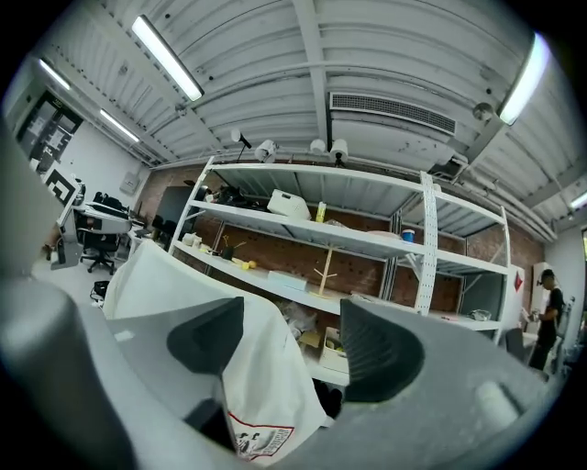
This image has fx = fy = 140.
what is distance of pixel (x=350, y=292) to the camera
In meters, please. A rough figure will do. Leave out the unit.
1.20
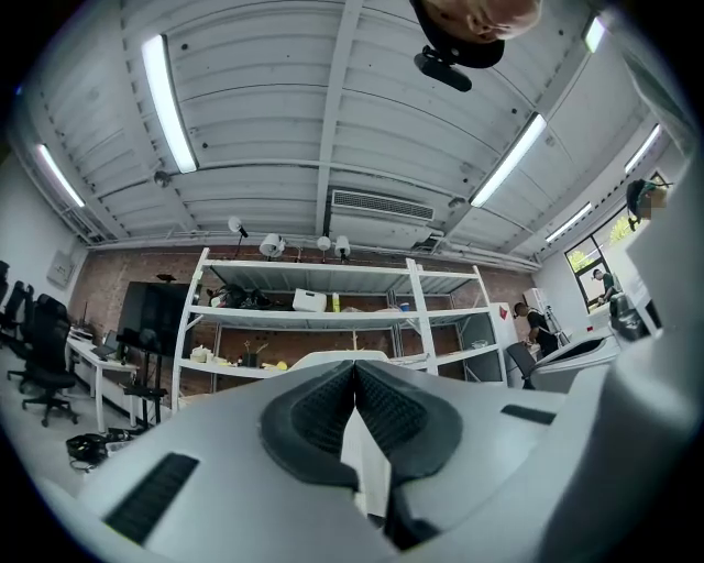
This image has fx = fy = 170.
what is distance of pixel (x=461, y=267) to the camera
In meters, please. A rough figure will do. Leave out the unit.
2.67
